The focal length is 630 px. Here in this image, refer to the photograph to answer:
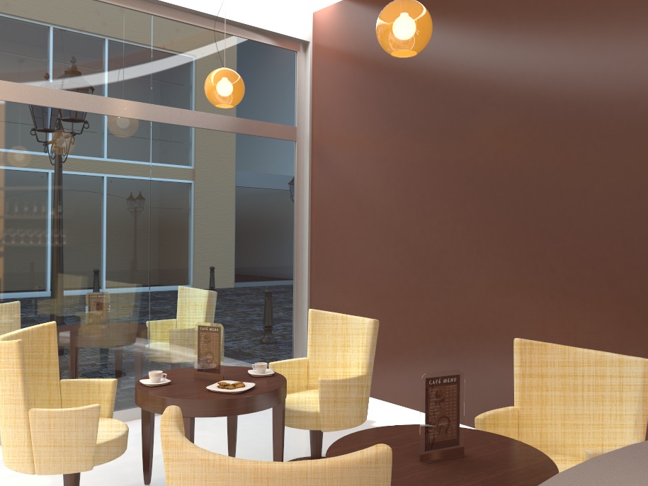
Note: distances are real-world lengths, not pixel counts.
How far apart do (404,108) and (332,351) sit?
7.28 ft

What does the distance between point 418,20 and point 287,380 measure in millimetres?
2497

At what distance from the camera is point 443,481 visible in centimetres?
218

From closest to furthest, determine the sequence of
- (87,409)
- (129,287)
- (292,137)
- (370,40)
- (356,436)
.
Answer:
1. (356,436)
2. (87,409)
3. (129,287)
4. (370,40)
5. (292,137)

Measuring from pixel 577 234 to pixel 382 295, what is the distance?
194 cm

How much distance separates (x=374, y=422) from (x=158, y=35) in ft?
12.3

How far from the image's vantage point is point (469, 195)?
480cm

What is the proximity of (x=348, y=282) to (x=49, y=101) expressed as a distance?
2.94m

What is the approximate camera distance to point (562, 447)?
3.12m

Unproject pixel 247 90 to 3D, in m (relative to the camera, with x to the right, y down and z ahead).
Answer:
(-0.72, -1.44, 5.93)

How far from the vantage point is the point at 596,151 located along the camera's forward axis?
3.92 m

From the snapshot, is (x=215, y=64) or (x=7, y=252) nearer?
(x=7, y=252)

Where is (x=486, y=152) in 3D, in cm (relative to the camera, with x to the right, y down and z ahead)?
(121, -67, 466)

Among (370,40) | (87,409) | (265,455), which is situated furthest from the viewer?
(370,40)

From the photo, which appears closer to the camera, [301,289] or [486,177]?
[486,177]

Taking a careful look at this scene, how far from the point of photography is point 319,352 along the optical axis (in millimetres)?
4453

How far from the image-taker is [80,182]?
16.2 ft

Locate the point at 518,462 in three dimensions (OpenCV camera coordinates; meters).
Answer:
(0.74, 0.83, 2.37)

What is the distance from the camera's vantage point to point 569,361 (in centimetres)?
314

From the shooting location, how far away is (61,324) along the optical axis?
191 inches

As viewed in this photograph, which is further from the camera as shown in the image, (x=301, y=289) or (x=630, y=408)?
(x=301, y=289)

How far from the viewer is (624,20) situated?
3758 mm

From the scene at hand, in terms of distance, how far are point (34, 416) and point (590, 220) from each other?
336cm
